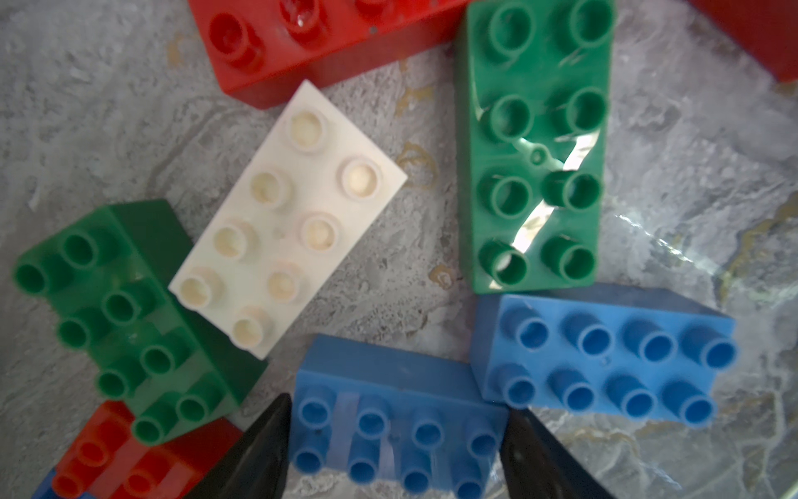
Operator: How far would the fingers have to move in a straight line to touch the blue brick seen at 379,376?
1) 2 centimetres 2) 9 centimetres 3) 4 centimetres
Robot: 1
Operator: Give the fingertip-relative position of the white brick seen at 284,216, gripper frame.
1) 3 centimetres left, then 6 centimetres down, then 0 centimetres forward 2) 3 centimetres right, then 6 centimetres down, then 0 centimetres forward 3) 3 centimetres right, then 6 centimetres up, then 0 centimetres forward 4) 3 centimetres left, then 6 centimetres up, then 0 centimetres forward
Robot: 4
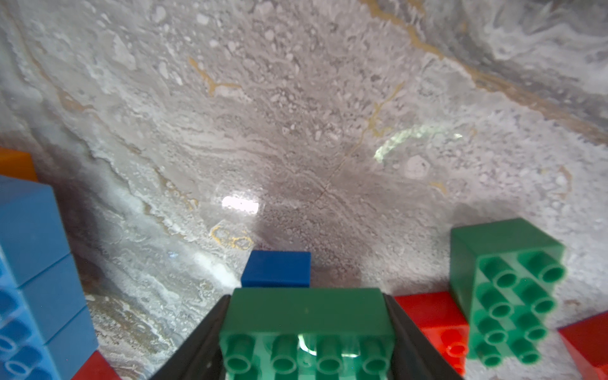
Operator: How far would the fingers have to move in a straight line to touch the small dark blue brick seen at 276,268? Answer in centimetres. A rough figure will do.
Robot: 2 centimetres
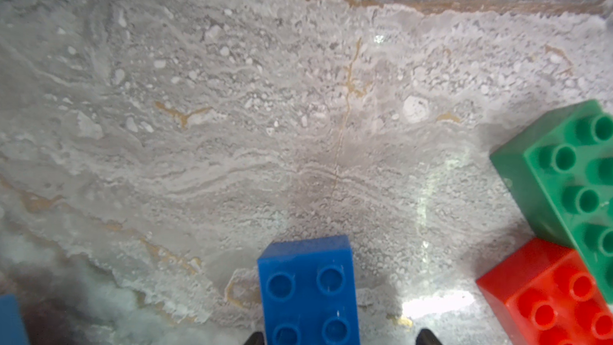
Operator: How far would the fingers have to move in a straight line to touch the dark blue brick seen at 310,319? Answer in centimetres. A rough figure will do.
Robot: 2 centimetres
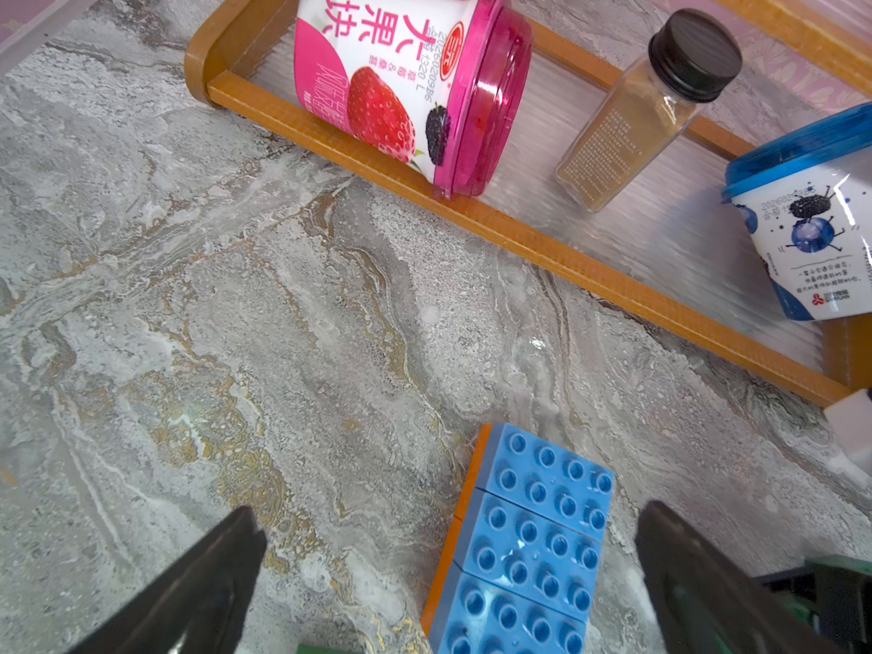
Operator: How far would the fingers have to move in a straight line to touch the blue slab seen at 536,531?
1) 16 centimetres 2) 7 centimetres 3) 10 centimetres
Robot: 3
